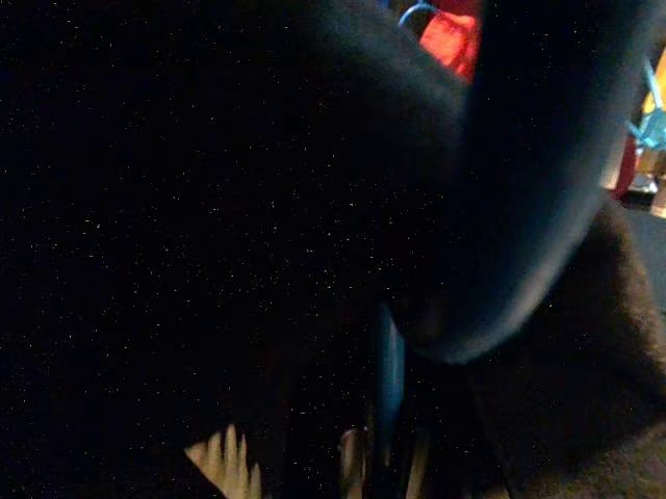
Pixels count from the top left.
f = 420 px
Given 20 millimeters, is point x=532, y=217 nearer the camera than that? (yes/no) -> no
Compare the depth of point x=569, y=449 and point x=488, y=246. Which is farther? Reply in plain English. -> Of the pair point x=569, y=449 and point x=488, y=246, the one farther out is point x=569, y=449.
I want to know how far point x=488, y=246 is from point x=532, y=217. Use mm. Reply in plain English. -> Taking depth into account, point x=488, y=246 and point x=532, y=217 are 12 millimeters apart.
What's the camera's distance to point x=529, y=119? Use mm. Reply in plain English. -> The estimated depth of point x=529, y=119 from the camera is 49 millimeters.
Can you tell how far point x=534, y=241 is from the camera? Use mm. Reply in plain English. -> Point x=534, y=241 is at a depth of 55 millimeters.
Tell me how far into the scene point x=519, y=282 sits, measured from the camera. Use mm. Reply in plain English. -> The scene depth at point x=519, y=282 is 60 millimeters.
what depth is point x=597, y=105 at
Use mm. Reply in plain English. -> Along the camera's viewing axis, point x=597, y=105 is 60 millimeters out.
